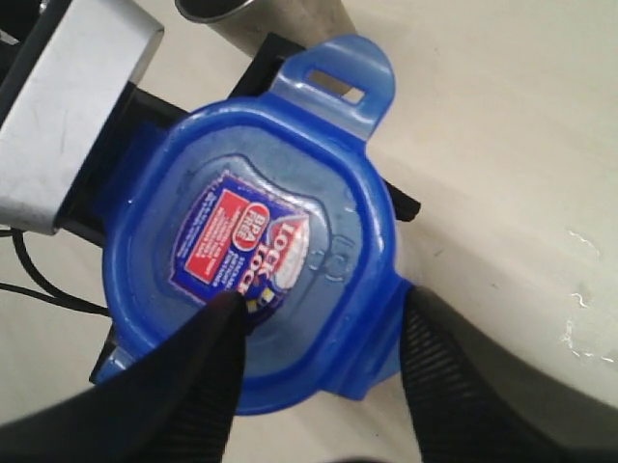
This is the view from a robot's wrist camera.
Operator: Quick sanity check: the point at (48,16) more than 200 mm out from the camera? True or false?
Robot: false
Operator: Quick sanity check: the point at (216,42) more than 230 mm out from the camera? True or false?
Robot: true
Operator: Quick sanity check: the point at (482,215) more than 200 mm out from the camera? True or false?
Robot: true
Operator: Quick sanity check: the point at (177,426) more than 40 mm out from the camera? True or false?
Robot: true
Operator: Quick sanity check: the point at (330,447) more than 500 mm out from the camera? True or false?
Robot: false
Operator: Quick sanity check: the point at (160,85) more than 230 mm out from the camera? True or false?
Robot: true
